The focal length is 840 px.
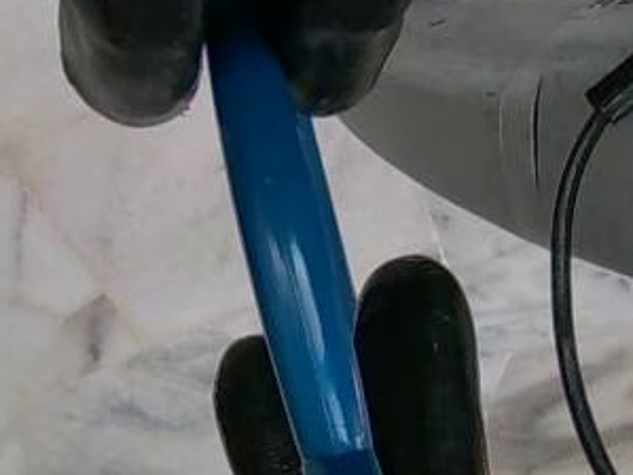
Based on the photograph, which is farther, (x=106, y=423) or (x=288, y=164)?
(x=106, y=423)

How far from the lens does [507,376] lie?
1219 mm

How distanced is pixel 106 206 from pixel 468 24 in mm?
638

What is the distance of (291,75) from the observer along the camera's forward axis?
0.313 feet

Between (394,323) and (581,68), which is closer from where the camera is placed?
(394,323)

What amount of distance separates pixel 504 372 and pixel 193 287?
1.535 ft

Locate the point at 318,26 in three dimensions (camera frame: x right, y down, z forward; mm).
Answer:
(0, -21, 85)

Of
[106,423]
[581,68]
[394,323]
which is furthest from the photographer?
[106,423]

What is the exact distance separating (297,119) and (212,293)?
914 millimetres

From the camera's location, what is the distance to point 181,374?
1.06m

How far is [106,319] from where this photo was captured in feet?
3.21

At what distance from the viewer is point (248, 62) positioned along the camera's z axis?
0.09 meters

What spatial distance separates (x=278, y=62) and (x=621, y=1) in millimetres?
215

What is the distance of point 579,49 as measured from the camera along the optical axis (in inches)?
10.76

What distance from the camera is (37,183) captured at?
2.787ft

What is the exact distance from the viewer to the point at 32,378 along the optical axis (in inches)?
39.35

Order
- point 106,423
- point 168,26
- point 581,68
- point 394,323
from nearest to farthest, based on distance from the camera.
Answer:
1. point 168,26
2. point 394,323
3. point 581,68
4. point 106,423

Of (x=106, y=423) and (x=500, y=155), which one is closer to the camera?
(x=500, y=155)

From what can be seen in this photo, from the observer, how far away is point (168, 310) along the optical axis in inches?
39.27

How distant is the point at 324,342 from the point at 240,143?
0.03 meters

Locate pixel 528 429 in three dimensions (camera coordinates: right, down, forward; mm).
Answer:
(296, 271, 1300)

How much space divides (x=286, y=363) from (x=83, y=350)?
0.94 meters

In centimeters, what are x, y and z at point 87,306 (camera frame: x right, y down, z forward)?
(-26.4, 8.0, 96.0)
